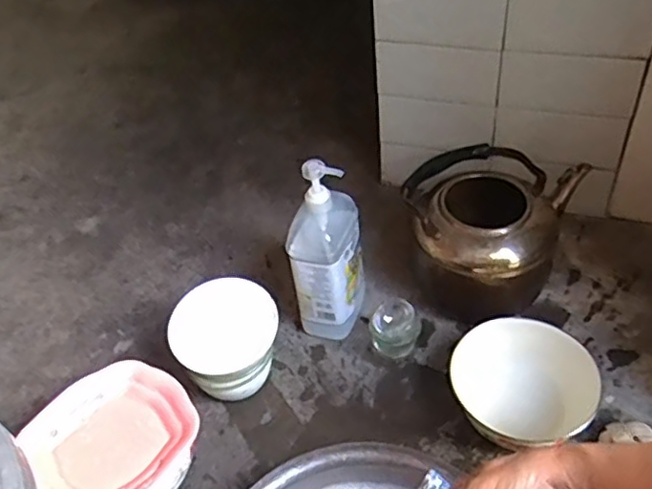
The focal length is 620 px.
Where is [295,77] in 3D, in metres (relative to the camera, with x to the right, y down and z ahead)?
(-0.073, -0.399, 1.493)

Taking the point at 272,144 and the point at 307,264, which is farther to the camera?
the point at 272,144

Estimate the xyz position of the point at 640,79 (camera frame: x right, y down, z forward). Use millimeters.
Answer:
(449, -235, 889)

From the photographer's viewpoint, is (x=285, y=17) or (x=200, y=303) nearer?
(x=200, y=303)

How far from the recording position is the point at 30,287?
1094 mm

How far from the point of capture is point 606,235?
3.430 ft

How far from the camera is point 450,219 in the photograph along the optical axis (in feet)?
2.827

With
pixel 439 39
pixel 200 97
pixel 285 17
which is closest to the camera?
pixel 439 39

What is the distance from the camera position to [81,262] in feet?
3.692

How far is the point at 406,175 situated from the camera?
45.25 inches

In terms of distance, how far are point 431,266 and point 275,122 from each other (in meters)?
0.594

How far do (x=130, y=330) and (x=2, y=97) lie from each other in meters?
0.919

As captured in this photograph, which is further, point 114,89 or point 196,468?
point 114,89

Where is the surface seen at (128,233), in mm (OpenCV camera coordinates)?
(-369, -21, 1163)

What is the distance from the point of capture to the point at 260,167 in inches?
50.68

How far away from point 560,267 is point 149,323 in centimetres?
67.2

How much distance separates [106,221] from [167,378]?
1.606ft

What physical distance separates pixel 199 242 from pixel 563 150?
647 mm

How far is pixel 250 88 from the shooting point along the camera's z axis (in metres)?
1.513

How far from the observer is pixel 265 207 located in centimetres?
117.8

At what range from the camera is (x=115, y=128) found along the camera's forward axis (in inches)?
56.29

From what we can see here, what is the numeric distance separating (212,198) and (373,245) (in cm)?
34.0

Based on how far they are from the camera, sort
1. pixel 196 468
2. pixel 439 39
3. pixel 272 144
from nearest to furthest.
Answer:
pixel 196 468 → pixel 439 39 → pixel 272 144
